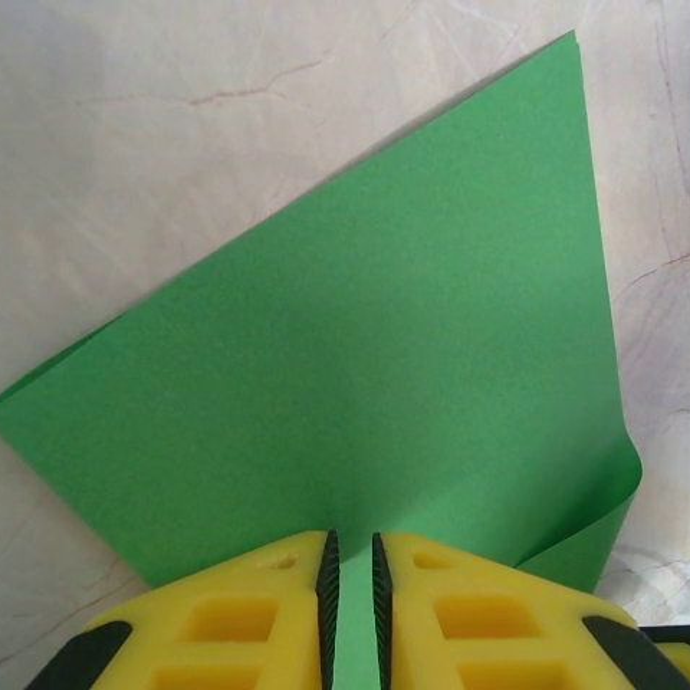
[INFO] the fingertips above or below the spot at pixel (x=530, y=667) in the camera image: Above
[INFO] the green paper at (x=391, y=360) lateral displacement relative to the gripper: Right 0.006 metres
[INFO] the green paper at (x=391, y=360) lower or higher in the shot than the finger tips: Higher
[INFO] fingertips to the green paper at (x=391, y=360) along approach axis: 0.010 metres
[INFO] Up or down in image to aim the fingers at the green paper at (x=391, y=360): Up
